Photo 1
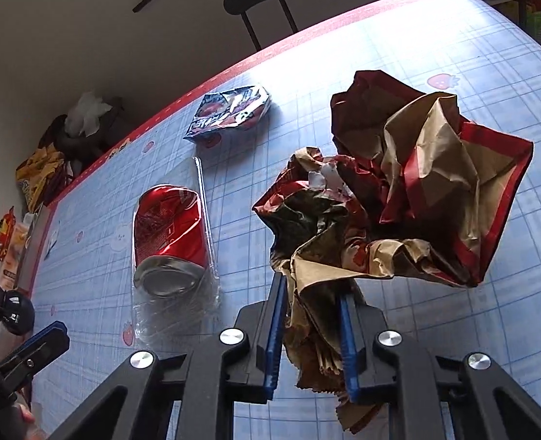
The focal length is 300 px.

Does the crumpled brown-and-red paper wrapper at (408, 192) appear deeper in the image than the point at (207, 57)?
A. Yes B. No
B. No
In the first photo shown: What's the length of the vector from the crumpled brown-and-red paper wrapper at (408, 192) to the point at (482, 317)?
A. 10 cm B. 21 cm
A. 10 cm
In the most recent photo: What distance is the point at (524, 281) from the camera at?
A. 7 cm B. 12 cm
B. 12 cm
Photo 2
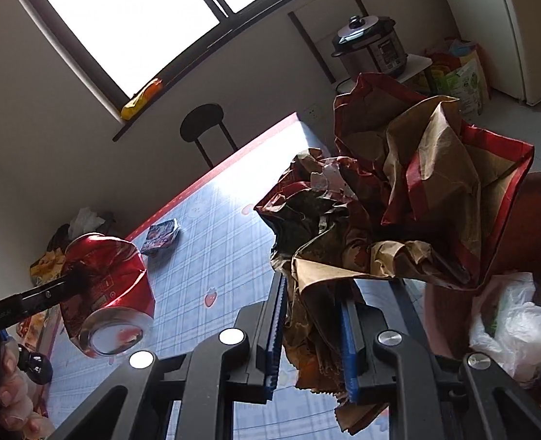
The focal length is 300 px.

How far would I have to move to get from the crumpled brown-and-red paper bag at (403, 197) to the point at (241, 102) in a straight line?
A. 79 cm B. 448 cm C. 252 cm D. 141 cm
D. 141 cm
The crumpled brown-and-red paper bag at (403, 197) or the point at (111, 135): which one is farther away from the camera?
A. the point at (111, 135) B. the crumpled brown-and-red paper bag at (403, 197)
A. the point at (111, 135)
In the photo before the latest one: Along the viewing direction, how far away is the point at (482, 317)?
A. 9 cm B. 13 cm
B. 13 cm
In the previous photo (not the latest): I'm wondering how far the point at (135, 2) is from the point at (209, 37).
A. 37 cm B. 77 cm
A. 37 cm
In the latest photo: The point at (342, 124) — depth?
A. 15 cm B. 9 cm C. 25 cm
A. 15 cm
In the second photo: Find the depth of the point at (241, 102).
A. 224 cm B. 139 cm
B. 139 cm
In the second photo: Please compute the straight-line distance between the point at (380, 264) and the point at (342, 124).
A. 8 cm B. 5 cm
A. 8 cm
